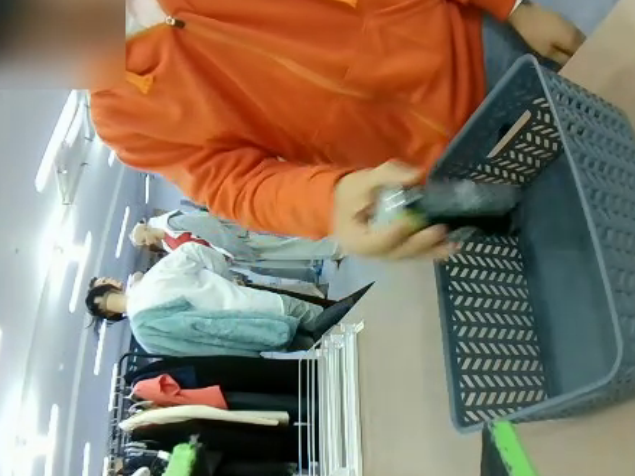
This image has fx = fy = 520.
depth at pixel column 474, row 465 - 25in.
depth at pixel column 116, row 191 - 210in.
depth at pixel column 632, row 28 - 18in.
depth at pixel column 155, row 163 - 27in.
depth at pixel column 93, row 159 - 186in.
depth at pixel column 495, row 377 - 19in.
